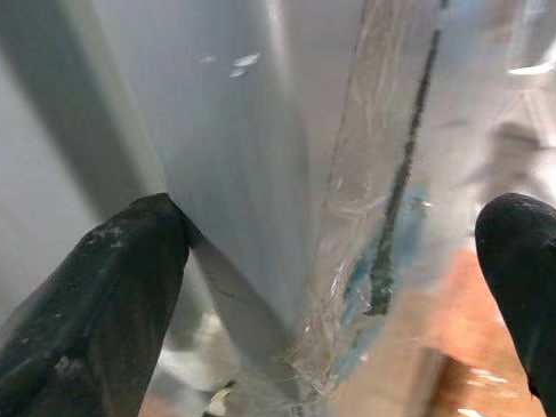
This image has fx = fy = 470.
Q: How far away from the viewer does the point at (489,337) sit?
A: 28.9 inches
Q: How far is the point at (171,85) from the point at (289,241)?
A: 1.3 inches
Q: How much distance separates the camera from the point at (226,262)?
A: 3.7 inches
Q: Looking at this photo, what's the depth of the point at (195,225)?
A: 3.6 inches
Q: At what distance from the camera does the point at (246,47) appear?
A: 2.5 inches
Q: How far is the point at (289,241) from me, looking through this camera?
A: 3.3 inches
